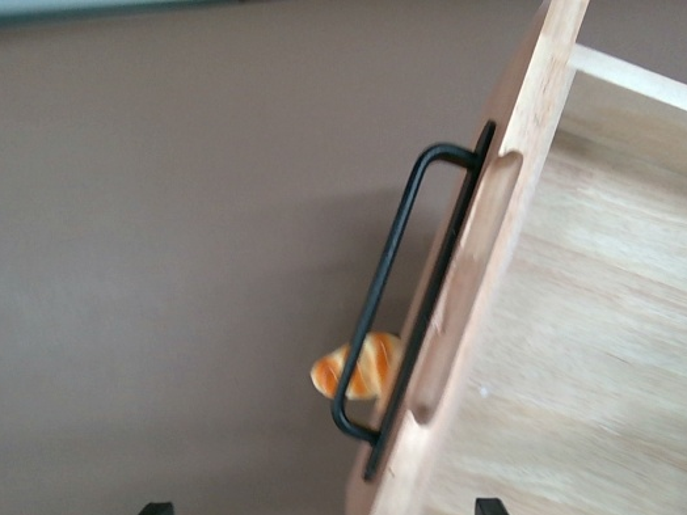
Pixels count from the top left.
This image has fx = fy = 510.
the handle near <470, 160> actual length (m): 0.165
the handle near <470, 160> width (real) (m): 0.036
